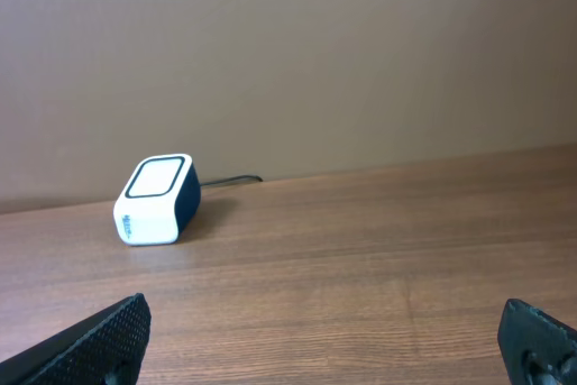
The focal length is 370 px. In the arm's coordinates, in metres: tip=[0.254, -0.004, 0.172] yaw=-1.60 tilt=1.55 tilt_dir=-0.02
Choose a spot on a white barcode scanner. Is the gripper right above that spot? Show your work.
White barcode scanner: pixel (159, 200)
Spot straight below the gripper: below the image
Offset right in the image ≈ -0.239 m
Offset up in the image ≈ 0.349 m
Image right, in the arm's axes = (cos(yaw), sin(yaw)) = (cos(-1.60), sin(-1.60)) = (-0.029, -1.000)
Image up, in the arm's axes = (-sin(yaw), cos(yaw)) = (1.000, -0.029)
Move = offset right × image right + offset up × image up = -0.239 × (-0.029, -1.000) + 0.349 × (1.000, -0.029) = (0.356, 0.229) m
Target = tip + move = (0.254, -0.004) + (0.356, 0.229) = (0.610, 0.225) m
Distance to move = √(0.356² + 0.229²) = 0.423 m
Lined up (within 0.02 m)? 0.423 ≥ 0.02, so no
